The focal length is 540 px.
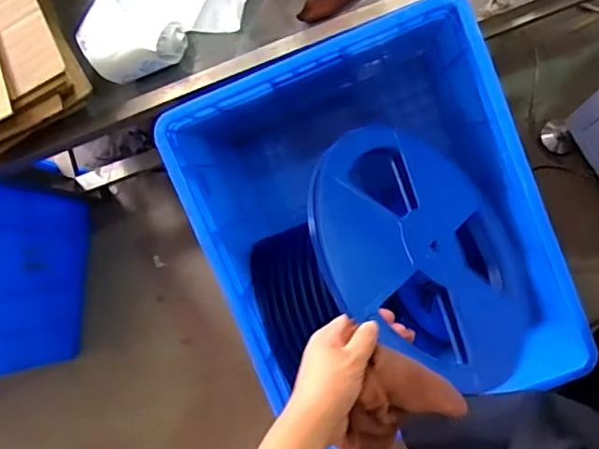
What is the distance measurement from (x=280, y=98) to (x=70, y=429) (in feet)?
3.17

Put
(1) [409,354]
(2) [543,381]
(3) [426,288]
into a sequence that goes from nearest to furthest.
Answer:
1. (1) [409,354]
2. (3) [426,288]
3. (2) [543,381]

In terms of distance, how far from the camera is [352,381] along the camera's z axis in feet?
1.49

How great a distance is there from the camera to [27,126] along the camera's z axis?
786mm

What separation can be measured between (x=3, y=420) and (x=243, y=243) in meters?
0.91

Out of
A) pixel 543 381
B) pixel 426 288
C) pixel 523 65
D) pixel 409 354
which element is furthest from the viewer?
pixel 523 65

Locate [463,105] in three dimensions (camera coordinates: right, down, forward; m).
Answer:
(0.272, -0.198, 0.880)

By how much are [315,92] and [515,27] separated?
0.52 metres

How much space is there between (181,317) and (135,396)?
215 mm

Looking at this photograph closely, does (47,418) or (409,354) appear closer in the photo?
(409,354)

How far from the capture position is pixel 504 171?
80.3 centimetres

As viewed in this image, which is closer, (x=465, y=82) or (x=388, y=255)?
(x=388, y=255)

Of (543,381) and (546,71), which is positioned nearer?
(543,381)

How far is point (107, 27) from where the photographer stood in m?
0.82

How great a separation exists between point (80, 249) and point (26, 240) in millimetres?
169

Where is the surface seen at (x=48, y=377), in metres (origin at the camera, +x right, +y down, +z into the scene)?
(-0.619, 0.377, 1.359)

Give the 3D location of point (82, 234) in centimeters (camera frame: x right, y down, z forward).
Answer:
(-50.3, 2.3, 127.6)

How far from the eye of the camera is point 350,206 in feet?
1.83

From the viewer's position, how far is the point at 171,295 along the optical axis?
4.326ft

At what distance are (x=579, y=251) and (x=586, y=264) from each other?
3.2cm

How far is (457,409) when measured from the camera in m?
0.50

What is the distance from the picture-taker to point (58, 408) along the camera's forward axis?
1.36 m

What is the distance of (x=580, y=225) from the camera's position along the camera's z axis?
1159 mm
